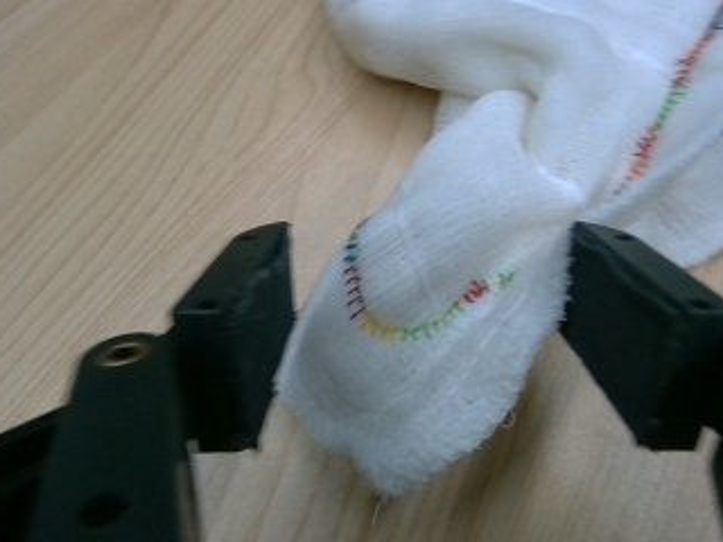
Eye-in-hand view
Seen from the camera, the surface at x=3, y=111 lies further off than the surface at x=520, y=224 by about 7.8 cm.
Seen from the camera, the surface at x=475, y=380 lies further off than the surface at x=48, y=425 by about 3.0 cm.
Seen from the camera, the surface at x=590, y=414 lies further off than the surface at x=129, y=500 by about 6.0 cm.
Taking depth into account, the cloth at x=448, y=281 and the surface at x=520, y=224 are 1.9 cm apart.
A string stretched from the surface at x=590, y=414 to the surface at x=129, y=500 would measure 9.7 cm.
The cloth at x=448, y=281 is at a depth of 9.9 cm.
The segment joining the surface at x=475, y=380 and the surface at x=48, y=425 has a length of 6.8 cm.
